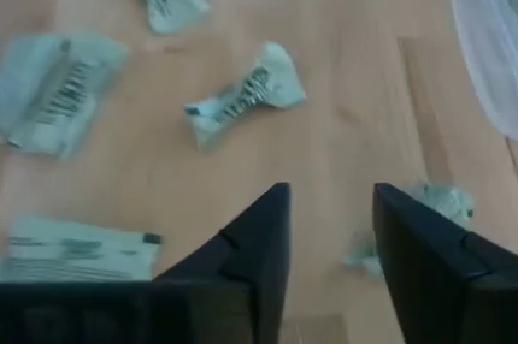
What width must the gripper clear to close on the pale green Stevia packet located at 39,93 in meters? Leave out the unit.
0.045
